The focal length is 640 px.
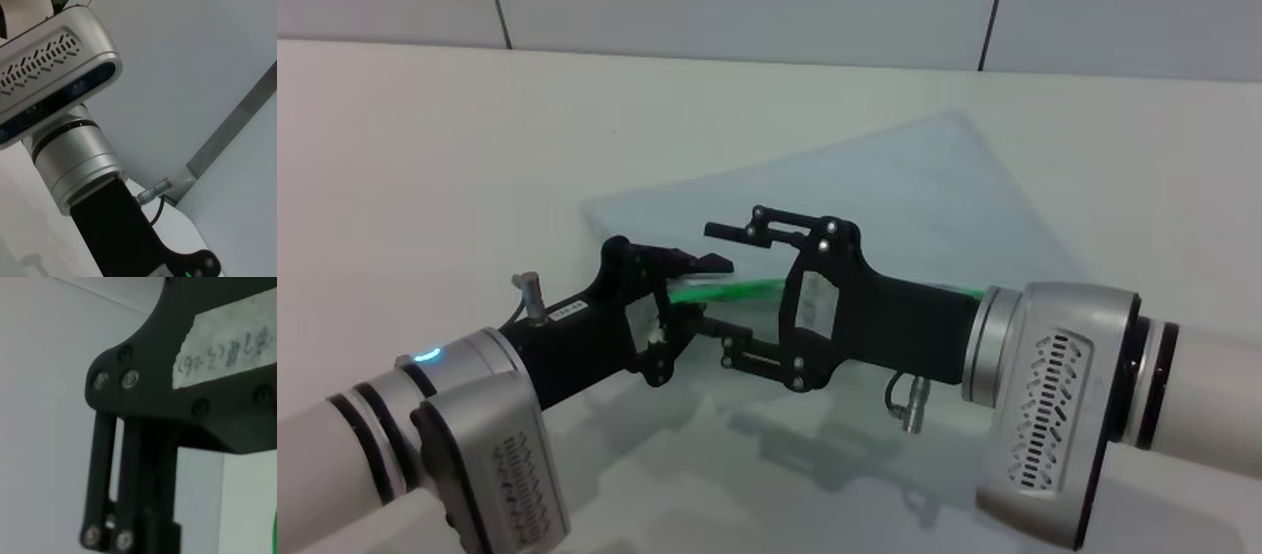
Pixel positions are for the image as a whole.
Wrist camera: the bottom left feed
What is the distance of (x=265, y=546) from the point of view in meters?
0.502

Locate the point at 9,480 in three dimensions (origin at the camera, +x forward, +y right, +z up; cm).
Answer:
(58.2, -11.4, -5.9)

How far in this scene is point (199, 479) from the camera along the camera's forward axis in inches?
26.03

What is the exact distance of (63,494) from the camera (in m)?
0.592

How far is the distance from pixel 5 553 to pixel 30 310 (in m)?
0.303

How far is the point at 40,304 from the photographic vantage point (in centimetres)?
74.3

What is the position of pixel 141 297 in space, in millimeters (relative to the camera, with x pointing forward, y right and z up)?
(819, 4, 150)

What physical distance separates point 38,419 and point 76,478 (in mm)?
74

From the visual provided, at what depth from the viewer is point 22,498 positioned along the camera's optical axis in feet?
1.883

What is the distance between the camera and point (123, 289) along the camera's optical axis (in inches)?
32.14

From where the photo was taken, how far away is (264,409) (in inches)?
5.39

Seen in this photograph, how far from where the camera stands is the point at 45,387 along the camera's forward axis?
26.31 inches

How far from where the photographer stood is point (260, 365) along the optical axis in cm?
14.1

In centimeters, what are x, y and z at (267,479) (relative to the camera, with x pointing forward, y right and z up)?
(54.1, 11.1, -5.5)
